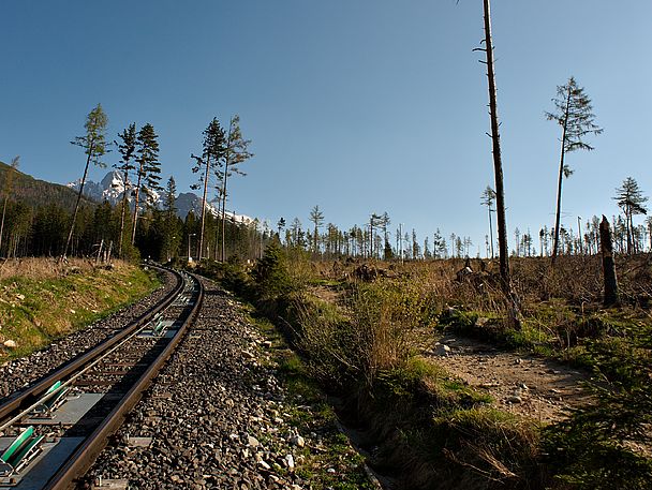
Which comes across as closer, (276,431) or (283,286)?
(276,431)

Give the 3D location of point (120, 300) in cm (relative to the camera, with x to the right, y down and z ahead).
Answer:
(-881, 242, 1660)

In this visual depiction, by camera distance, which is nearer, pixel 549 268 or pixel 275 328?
pixel 275 328

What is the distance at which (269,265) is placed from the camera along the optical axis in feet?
62.6

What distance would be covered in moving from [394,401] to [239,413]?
2168mm

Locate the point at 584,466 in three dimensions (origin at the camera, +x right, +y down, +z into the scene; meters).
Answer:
(1.67, 1.47, 2.88)

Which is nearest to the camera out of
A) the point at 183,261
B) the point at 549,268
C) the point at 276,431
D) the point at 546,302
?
the point at 276,431

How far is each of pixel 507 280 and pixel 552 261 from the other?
1026cm

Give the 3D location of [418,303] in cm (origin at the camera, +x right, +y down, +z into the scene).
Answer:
(157, 105, 740)

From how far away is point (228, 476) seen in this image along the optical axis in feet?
11.7

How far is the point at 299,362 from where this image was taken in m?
8.30

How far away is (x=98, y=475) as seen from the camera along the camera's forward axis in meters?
3.27

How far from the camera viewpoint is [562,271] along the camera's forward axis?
1648 cm

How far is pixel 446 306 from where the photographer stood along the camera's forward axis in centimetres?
1303

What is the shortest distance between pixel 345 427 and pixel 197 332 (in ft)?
18.5

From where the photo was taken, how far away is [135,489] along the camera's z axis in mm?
3161

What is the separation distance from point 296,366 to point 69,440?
14.8 ft

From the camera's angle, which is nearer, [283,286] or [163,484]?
[163,484]

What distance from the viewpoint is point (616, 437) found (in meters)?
2.78

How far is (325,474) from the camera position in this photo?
4.14 meters

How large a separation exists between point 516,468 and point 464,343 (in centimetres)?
612

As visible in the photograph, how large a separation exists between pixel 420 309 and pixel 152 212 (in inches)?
2867

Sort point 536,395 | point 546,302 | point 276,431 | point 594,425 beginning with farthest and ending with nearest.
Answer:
point 546,302, point 536,395, point 276,431, point 594,425
